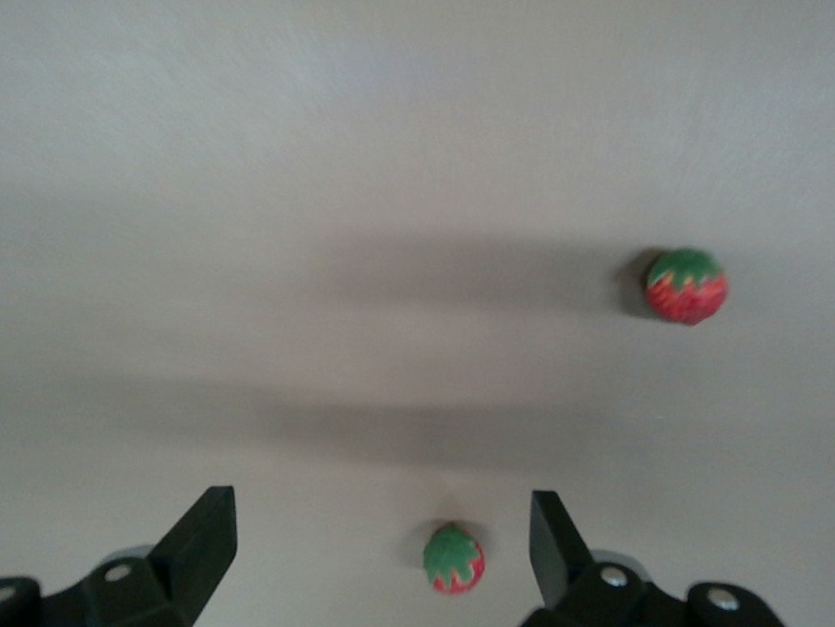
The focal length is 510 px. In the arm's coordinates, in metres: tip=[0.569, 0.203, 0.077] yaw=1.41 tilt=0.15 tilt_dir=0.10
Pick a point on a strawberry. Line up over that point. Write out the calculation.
Strawberry: pixel (685, 281)
Where the gripper would land: (389, 397)
Error right in the picture ≈ 0.123 m
Error up in the picture ≈ 0.058 m
Picture right, in the arm's axes = (cos(yaw), sin(yaw)) = (cos(1.41), sin(1.41)) = (0.160, 0.987)
Picture up, in the arm's axes = (-sin(yaw), cos(yaw)) = (-0.987, 0.160)
Move = error right × picture right + error up × picture up = 0.123 × (0.160, 0.987) + 0.058 × (-0.987, 0.160) = (-0.038, 0.131) m
Goal = tip + move = (0.569, 0.203) + (-0.038, 0.131) = (0.531, 0.334) m
Length of the move = √((-0.038)² + 0.131²) = 0.136 m
Already lined up (within 0.02 m)? 0.136 ≥ 0.02, so no
